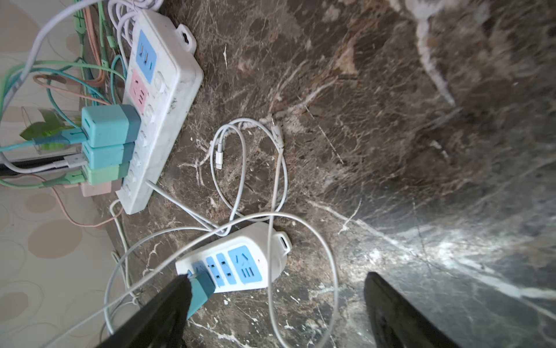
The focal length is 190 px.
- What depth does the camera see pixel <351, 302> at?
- about 16.4 cm
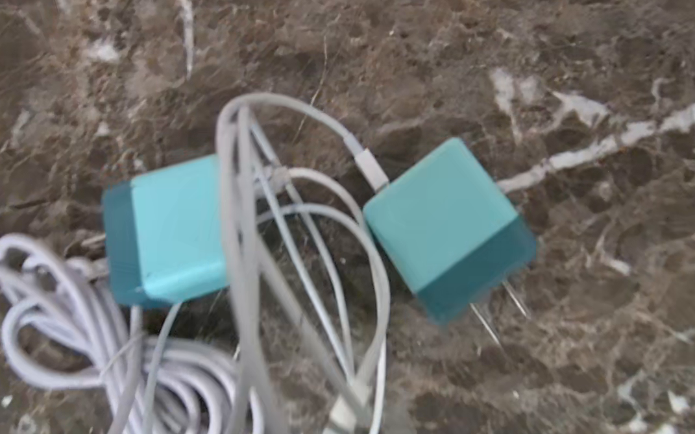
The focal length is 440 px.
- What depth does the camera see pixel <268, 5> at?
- about 17.9 cm
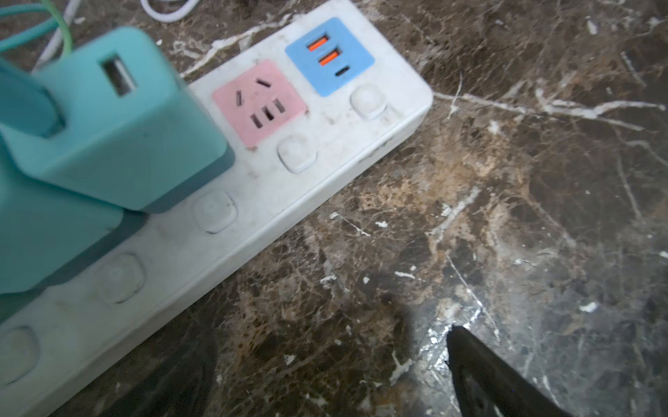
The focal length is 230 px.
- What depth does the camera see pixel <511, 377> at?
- about 6.7 cm
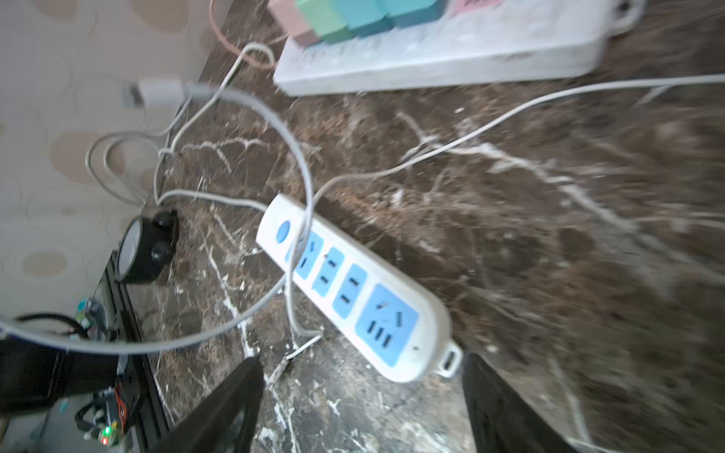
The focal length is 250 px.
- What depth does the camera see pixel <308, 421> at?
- about 20.1 cm
